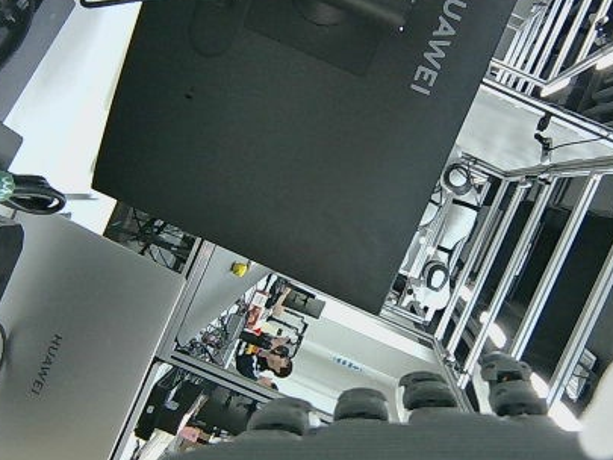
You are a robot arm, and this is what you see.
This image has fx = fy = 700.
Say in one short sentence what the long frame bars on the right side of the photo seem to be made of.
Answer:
They seem to be made of silvery metal.
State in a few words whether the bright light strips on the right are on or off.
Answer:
Switched on
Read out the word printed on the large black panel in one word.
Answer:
HUAWEI
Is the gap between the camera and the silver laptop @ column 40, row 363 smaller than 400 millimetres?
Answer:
no
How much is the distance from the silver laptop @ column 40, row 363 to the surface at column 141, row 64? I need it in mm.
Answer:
362 millimetres
